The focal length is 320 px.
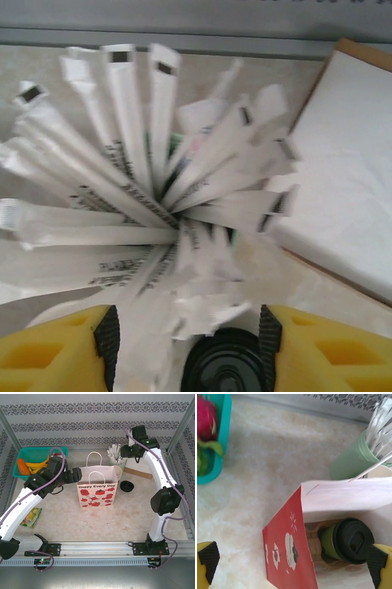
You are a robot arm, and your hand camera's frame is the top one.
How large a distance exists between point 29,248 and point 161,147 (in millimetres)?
95

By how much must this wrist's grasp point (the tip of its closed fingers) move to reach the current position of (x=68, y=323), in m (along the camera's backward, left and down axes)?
(0.016, 0.029, -0.005)

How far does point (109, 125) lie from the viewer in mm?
176

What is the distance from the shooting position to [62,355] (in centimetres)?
6.2

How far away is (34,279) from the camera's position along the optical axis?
0.461 feet

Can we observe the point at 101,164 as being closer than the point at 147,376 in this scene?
No

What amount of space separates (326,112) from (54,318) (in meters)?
0.291

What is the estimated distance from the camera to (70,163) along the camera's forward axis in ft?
0.538

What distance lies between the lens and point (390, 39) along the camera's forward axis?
38.1 centimetres

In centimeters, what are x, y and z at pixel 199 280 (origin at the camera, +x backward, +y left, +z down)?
(-12.7, -0.1, 3.3)

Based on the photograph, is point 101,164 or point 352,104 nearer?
point 101,164

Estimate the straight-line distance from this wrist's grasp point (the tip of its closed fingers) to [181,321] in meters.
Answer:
0.036

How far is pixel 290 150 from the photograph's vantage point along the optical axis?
0.422 ft

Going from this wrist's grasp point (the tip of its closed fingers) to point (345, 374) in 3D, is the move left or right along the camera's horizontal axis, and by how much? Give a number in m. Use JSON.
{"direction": "right", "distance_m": 0.029}

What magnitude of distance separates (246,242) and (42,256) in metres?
0.224

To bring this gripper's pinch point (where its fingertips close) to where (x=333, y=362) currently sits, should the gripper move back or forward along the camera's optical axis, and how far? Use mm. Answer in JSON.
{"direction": "back", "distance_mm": 21}

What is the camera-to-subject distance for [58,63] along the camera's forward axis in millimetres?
403

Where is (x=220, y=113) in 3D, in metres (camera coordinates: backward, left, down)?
(-0.143, -0.011, -0.037)

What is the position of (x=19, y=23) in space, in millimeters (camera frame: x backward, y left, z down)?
(-429, 241, -235)

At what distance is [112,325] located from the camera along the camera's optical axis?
86 mm

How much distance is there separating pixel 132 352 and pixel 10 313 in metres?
0.291

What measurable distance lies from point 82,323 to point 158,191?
0.156 metres

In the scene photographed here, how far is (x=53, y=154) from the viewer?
6.22 inches

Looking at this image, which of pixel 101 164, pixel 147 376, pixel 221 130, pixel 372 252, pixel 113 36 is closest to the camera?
pixel 147 376

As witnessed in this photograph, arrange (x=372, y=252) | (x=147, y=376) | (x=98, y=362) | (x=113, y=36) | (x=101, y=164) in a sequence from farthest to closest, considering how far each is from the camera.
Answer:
(x=113, y=36), (x=372, y=252), (x=101, y=164), (x=147, y=376), (x=98, y=362)

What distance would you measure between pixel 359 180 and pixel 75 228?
0.835 feet

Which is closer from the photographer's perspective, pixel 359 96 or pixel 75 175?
pixel 75 175
